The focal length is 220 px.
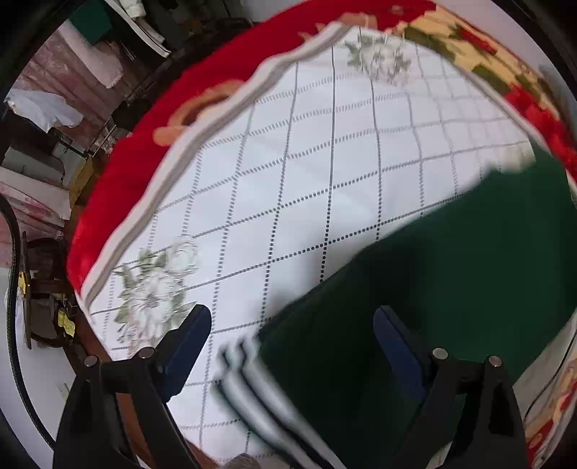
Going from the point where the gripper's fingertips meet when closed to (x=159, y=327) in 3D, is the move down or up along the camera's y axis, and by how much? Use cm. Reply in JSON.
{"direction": "down", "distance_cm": 6.9}

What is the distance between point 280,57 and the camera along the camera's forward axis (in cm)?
27.9

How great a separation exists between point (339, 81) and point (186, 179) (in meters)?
0.27

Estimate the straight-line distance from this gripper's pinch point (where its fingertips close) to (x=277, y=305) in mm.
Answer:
101

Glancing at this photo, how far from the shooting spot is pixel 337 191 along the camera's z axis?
0.24 metres

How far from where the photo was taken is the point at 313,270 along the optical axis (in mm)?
228

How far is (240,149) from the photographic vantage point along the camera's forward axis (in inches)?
10.48

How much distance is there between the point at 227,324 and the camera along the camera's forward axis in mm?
226

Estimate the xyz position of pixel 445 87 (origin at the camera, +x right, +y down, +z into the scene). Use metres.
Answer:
(0.281, -0.282, 0.245)

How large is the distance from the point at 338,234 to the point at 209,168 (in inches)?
7.26

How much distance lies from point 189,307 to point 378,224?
235mm

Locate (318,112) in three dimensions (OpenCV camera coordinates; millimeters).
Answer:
(39, -179, 263)

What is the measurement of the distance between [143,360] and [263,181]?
0.752ft

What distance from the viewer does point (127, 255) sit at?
0.25 metres

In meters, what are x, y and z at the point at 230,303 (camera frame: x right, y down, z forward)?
(-0.065, 0.065, 0.231)

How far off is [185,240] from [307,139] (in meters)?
0.20

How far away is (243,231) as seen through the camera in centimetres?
24.6

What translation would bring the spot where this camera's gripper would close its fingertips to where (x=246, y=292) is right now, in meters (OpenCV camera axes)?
(-0.047, 0.018, 0.101)

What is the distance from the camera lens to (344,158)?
0.25 m

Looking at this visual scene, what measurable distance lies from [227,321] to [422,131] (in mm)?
351

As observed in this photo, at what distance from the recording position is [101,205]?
0.28 metres

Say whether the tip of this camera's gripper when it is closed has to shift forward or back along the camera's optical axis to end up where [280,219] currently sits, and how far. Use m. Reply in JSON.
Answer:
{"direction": "forward", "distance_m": 0.113}
